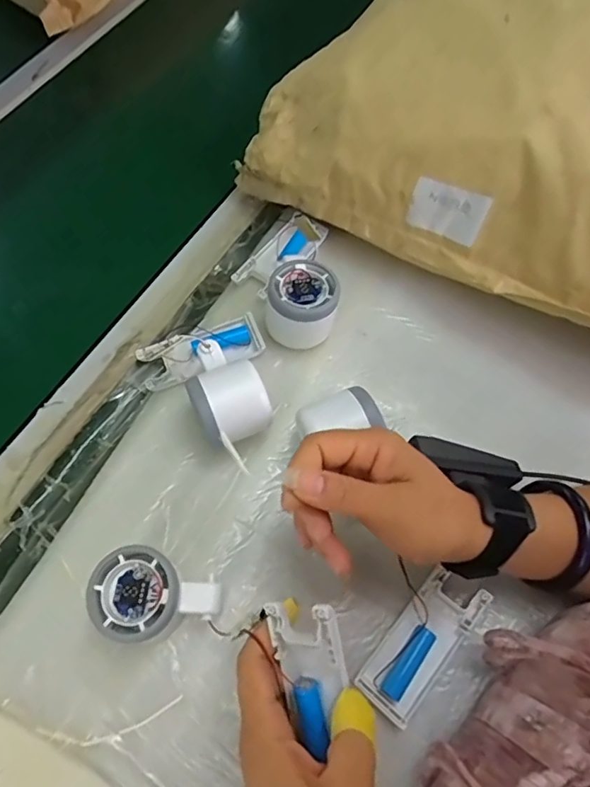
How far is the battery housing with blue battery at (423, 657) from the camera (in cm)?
35.0
